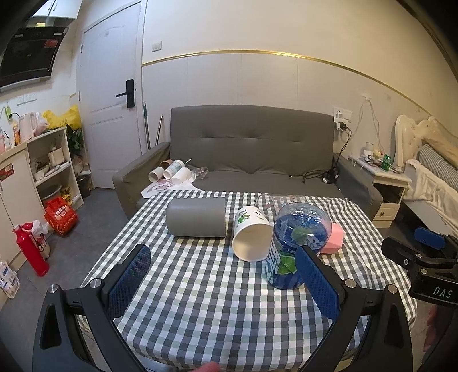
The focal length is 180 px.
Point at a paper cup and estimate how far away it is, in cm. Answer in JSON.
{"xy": [155, 174], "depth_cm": 102.2}
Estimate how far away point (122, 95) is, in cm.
113.5
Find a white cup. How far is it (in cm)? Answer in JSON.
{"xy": [183, 174], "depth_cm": 101.0}
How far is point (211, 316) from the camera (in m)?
0.18
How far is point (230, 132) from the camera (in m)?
1.10
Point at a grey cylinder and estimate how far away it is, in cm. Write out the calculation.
Location: (201, 217)
Endpoints: (165, 216), (225, 217)
Apparent size = √((225 - 165)² + (217 - 216)²) = 60 px
Actual size ≈ 9.9 cm
Depth = focal length × actual size / apparent size = 180 × 9.9 / 60 = 29.7 cm
